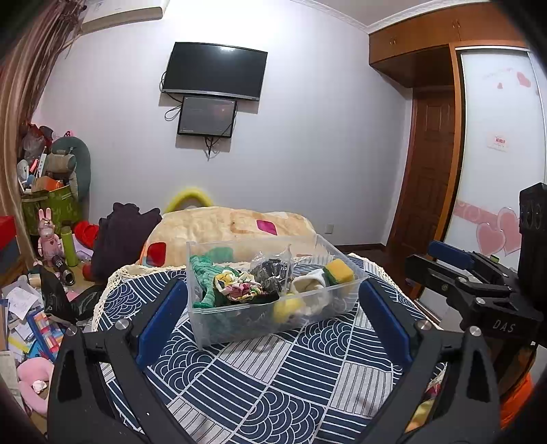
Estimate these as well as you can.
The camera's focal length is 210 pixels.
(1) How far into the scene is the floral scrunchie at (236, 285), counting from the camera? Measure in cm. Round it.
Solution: 21
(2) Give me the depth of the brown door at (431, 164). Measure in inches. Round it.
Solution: 65
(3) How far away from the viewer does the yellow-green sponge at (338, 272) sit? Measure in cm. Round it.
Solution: 28
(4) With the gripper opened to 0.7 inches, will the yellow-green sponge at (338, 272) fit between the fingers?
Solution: no
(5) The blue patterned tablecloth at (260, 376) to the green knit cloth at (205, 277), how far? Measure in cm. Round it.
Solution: 14
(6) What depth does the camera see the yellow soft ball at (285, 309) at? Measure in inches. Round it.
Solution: 10
